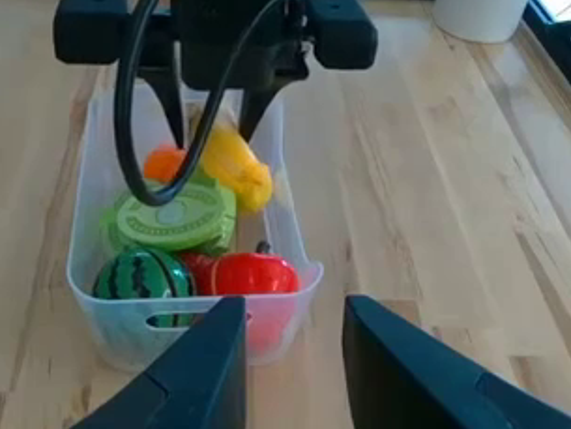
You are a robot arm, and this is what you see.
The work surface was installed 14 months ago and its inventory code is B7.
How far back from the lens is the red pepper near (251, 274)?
~351 mm.

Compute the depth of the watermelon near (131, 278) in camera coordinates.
~340 mm.

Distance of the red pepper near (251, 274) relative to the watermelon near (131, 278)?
~68 mm.

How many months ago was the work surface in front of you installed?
It was installed 14 months ago.

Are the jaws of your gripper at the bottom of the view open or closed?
They are open.

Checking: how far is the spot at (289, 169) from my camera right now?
~511 mm.

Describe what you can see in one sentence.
A clear plastic bin holding colorful toy-like items, including a striped watermelon and a shiny red piece, sits on a wooden surface, with black robot gripper parts and a cable above it and dark gripper jaws at the bottom.

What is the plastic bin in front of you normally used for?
Storing and carrying small items.

